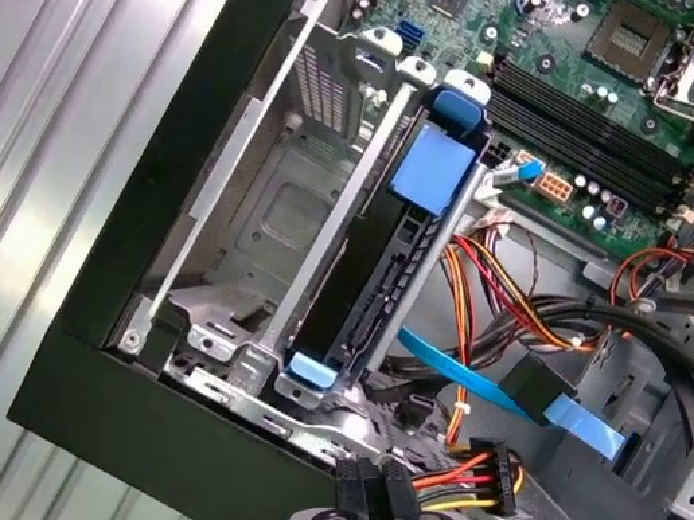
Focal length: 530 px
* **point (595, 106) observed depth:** 0.333 m
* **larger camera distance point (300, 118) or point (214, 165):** point (300, 118)
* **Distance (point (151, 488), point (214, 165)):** 0.109 m
